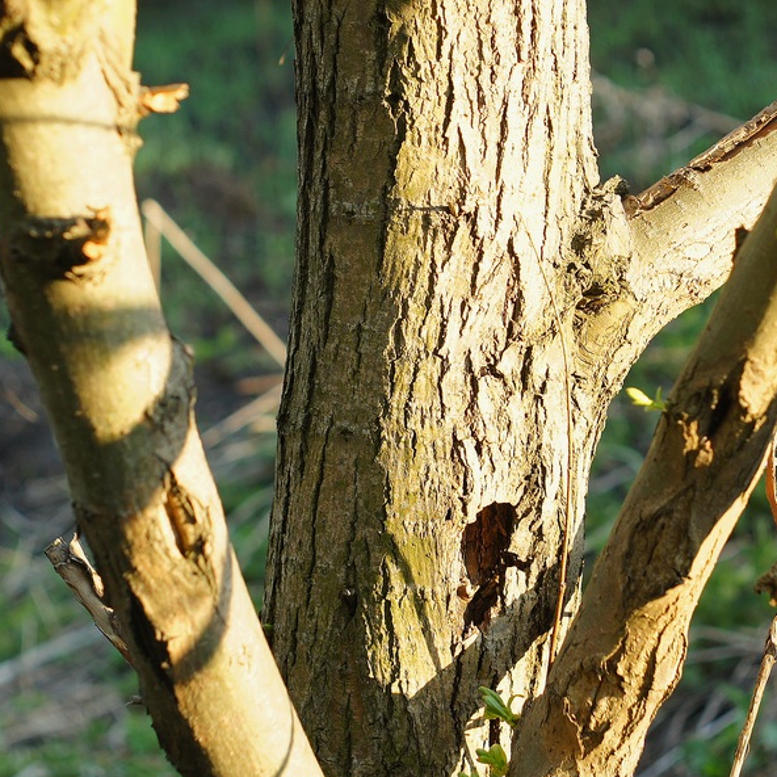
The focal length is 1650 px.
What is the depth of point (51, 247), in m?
0.685
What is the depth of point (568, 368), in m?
0.990
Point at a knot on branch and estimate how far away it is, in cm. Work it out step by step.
Location: (62, 243)
Edges: (7, 251), (109, 235)
Apparent size = √((109 − 7)² + (251 − 235)²) = 103 px
True size ≈ 4.3 cm
Distance = focal length × true size / apparent size = 1650 × 4.3 / 103 = 68.9 cm
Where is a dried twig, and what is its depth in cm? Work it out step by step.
Location: (85, 588)
Edges: (57, 538), (130, 659)
Apparent size = √((130 − 57)² + (659 − 538)²) = 141 px
True size ≈ 7.9 cm
Distance = focal length × true size / apparent size = 1650 × 7.9 / 141 = 92.4 cm
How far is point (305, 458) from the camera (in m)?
0.998
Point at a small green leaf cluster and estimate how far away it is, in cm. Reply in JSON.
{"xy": [491, 752], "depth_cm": 97.5}
